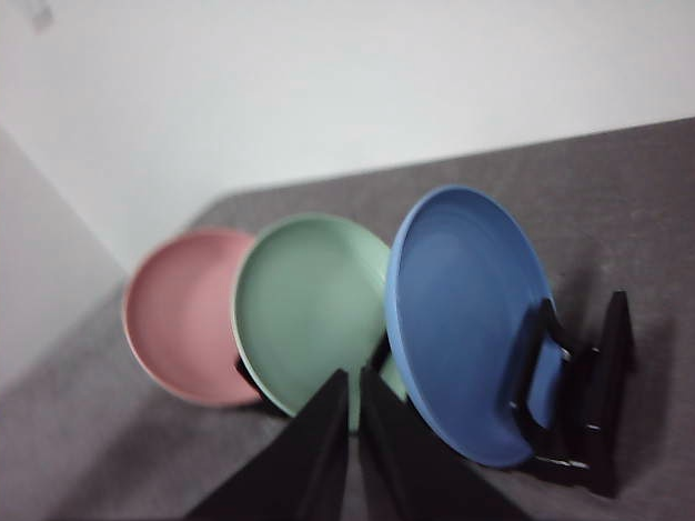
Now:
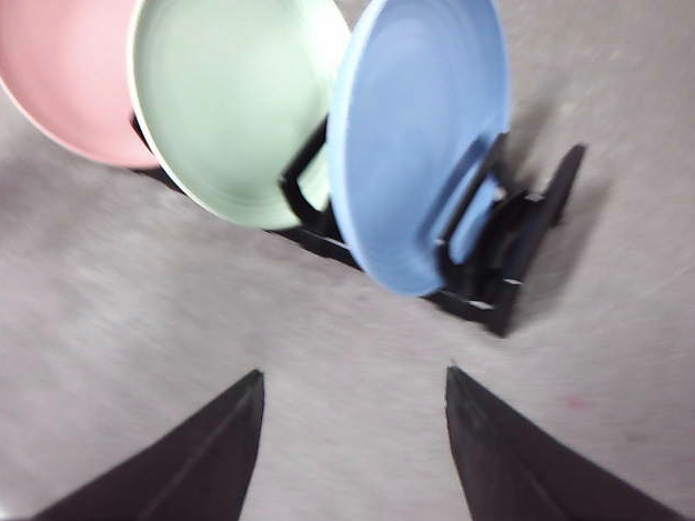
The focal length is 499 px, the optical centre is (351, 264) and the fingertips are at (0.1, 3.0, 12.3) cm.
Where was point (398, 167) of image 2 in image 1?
[459, 345]
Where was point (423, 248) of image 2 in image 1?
[506, 418]
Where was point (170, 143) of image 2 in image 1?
[269, 374]
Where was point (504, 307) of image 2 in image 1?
[602, 463]
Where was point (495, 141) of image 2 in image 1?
[542, 306]
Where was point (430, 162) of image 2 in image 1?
[489, 338]
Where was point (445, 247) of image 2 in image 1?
[524, 411]
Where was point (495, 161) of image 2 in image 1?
[547, 322]
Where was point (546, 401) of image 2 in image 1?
out of view
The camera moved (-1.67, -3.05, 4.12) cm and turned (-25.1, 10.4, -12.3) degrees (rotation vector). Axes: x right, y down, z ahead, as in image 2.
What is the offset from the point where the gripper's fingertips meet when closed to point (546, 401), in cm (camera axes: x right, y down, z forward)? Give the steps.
Match in image 1: out of view, so can't triangulate
Depth: about 32.0 cm
Right of the camera = (x - centre x) * depth / focal length = (546 - 351) * 32.0 / 499 = 12.5 cm
Down from the camera = (y - centre y) * depth / focal length = (401 - 264) * 32.0 / 499 = 8.8 cm
From the fingertips = (right, down, depth) - fingertips = (12.5, 8.8, 32.0) - (0.1, 3.0, 12.3) = (12.4, 5.8, 19.7) cm
Between the fingers? no
